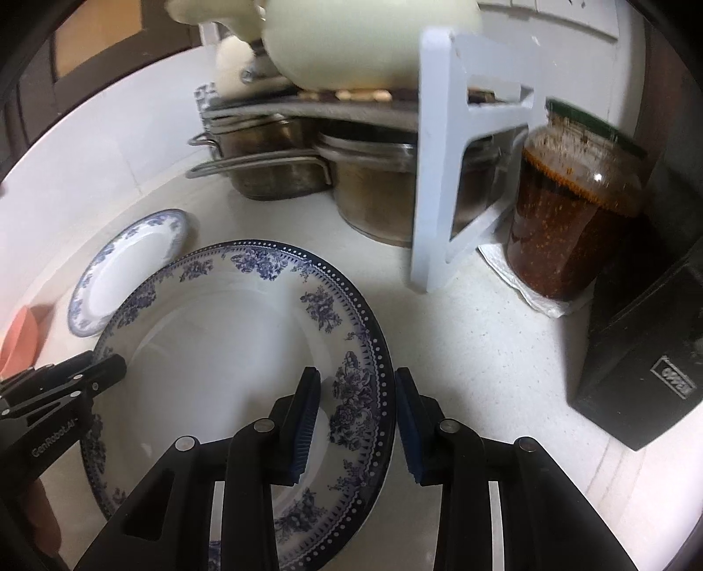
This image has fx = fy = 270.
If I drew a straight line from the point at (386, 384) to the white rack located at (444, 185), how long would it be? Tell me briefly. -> Approximately 3.7 inches.
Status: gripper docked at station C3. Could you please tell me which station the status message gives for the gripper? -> The status message gives station C3.
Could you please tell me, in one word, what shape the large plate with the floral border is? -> Round
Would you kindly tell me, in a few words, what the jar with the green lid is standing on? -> A folded white paper or cloth
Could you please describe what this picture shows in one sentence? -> A black gripper is reaching over a blue-and-white floral plate on a white counter, with metal pots, a white rack and a jar of dark red contents behind it.
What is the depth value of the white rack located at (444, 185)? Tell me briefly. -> Somewhere near 4.5 inches.
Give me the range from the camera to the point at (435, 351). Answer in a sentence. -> The depth is 6.4 inches.
